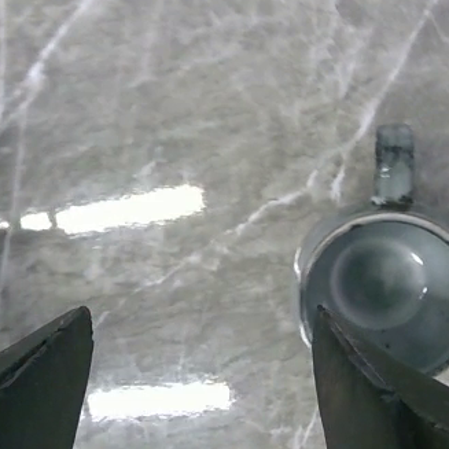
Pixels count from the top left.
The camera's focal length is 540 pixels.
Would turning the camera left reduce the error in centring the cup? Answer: no
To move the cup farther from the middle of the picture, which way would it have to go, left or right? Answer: right
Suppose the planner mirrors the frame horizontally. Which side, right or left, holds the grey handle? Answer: left
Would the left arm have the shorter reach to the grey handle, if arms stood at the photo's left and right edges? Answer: no
